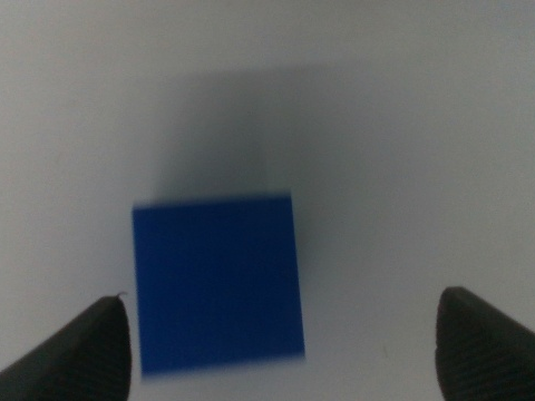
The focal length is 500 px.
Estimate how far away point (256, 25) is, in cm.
21.5
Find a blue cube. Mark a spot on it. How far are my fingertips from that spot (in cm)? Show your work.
Where the fingertips would meet: pixel (286, 324), depth: about 11.9 cm
Blue cube: pixel (219, 279), depth: about 15.8 cm
Forward = object depth - fingertip depth = 15.8 - 11.9 = 3.9 cm
Right of the fingertips: about -2.0 cm
Down from the fingertips: about -0.5 cm
Distance = sqrt(forward^2 + right^2 + down^2) = sqrt(3.9^2 + (-2.0)^2 + (-0.5)^2) = 4.4 cm
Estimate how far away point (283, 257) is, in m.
0.163
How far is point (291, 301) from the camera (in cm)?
16.3
